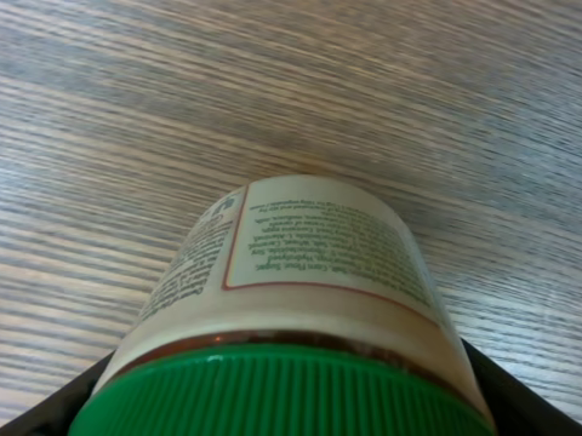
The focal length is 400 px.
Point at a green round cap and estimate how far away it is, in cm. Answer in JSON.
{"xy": [228, 389], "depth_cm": 5.3}
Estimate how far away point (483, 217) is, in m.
0.14
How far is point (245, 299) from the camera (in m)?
0.07
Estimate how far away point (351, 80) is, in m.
0.12
